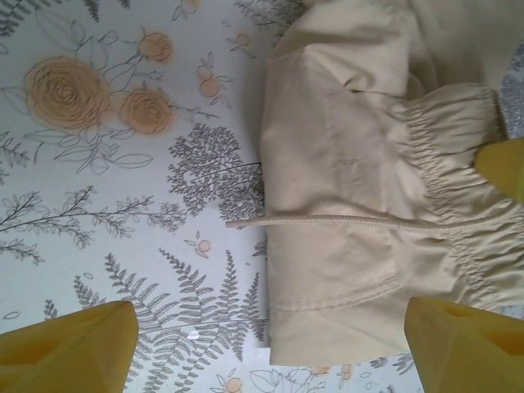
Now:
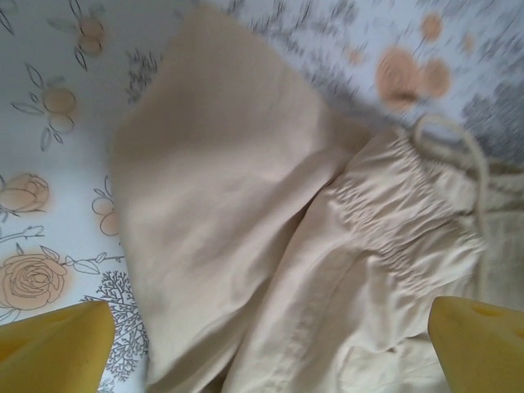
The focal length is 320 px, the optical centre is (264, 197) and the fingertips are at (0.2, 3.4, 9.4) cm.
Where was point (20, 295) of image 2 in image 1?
[138, 120]
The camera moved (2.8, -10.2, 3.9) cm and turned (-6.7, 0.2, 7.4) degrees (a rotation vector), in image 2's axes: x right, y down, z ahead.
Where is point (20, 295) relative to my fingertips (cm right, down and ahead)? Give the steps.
Same point in image 1: (138, 120)
Lens distortion: small
Corrected for the turn = (138, 120) rotated by (6.7, -0.2, -7.4) degrees = (121, 97)
Disparity in y = 97 - 295 = -198 px
Pixels from centre = 97 - 197 = -100 px
Depth = (focal length * move down - pixels from centre * move ahead) / disparity = (320 * (-10.2) - (-100) * 3.9) / (-198) = (-3264 - (-390)) / (-198) = -2874 / (-198) = 14.5 cm
Right of the camera ≈ -11.2 cm
Down from the camera ≈ 4.5 cm
From the fingertips = (right, down, depth) - fingertips = (-11.2, 4.5, 14.5) - (0.2, 3.4, 9.4) = (-11.4, 1.1, 5.1) cm
Between the fingers? no
